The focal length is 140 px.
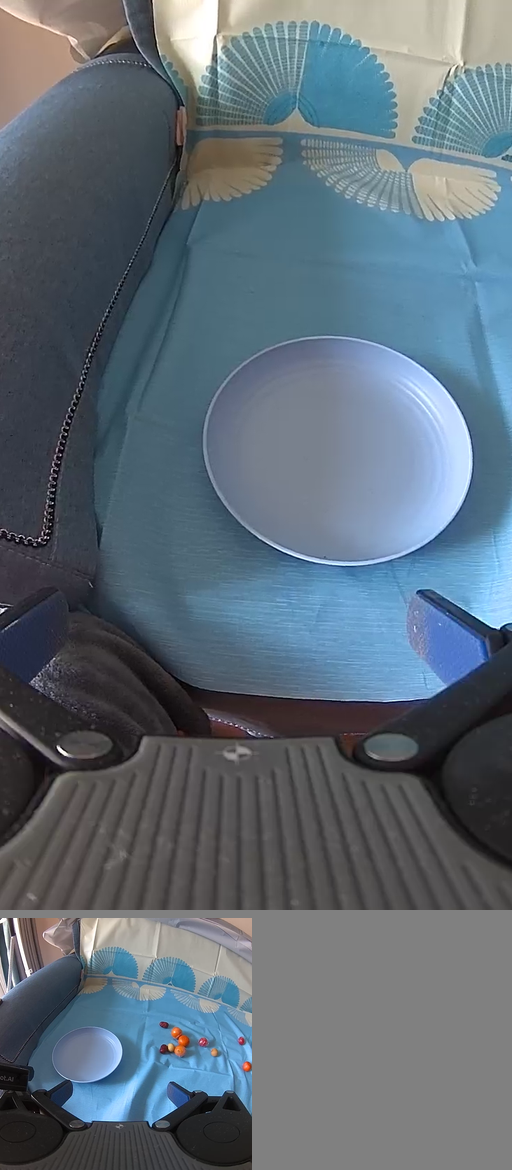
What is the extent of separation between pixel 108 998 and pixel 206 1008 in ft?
1.512

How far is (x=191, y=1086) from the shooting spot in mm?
344

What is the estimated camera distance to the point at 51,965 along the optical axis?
21.03 inches

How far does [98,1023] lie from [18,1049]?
0.283 m

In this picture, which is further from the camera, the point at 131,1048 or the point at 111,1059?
the point at 131,1048

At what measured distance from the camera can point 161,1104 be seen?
0.315m

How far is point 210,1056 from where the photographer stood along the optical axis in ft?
1.363

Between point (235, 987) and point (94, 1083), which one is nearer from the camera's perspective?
point (94, 1083)

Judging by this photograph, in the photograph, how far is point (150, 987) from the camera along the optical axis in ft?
2.203

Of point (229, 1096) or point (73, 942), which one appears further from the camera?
point (73, 942)

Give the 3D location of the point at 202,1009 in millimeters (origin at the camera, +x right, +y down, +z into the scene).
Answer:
(352, -161, 593)

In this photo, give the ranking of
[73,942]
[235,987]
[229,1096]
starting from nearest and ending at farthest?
[229,1096] < [235,987] < [73,942]

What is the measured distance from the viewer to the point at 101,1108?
0.306 m

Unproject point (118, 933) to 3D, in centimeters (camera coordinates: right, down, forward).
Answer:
(-3.0, -52.9, 54.7)

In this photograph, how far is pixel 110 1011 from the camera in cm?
55.0

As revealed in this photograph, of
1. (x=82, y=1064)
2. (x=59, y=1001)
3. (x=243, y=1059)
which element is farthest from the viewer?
(x=59, y=1001)

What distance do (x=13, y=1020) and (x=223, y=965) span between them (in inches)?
35.68

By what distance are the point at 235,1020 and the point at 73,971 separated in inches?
32.08

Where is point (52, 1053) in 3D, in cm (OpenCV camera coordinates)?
(-21.6, 2.6, 38.9)

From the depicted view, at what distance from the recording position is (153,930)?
0.516 meters

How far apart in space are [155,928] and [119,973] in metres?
0.297

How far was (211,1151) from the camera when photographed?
0.115ft

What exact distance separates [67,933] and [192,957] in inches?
26.02
